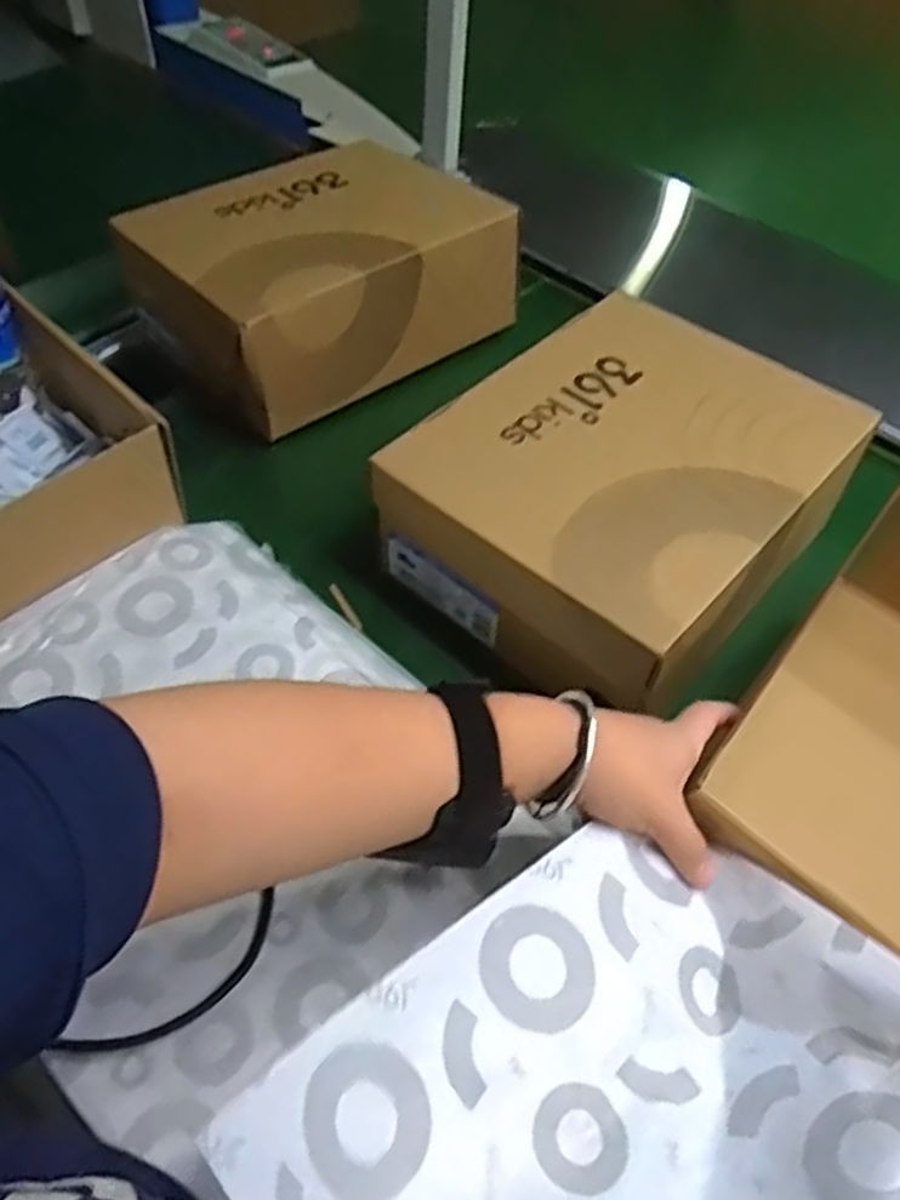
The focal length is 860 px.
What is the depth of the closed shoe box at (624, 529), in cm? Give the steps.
Opposite edges: (753, 352), (504, 665)
Real size ≈ 29.2 cm
Apparent size = √((753 - 504)² + (665 - 352)²) = 400 px
Distance from the camera = focal length × real size / apparent size = 860 × 29.2 / 400 = 62.8 cm
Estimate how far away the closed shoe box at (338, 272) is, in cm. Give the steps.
Opposite edges: (161, 328), (518, 210)
Real size ≈ 33.8 cm
Apparent size = √((518 - 161)² + (328 - 210)²) = 376 px
Distance from the camera = focal length × real size / apparent size = 860 × 33.8 / 376 = 77.3 cm
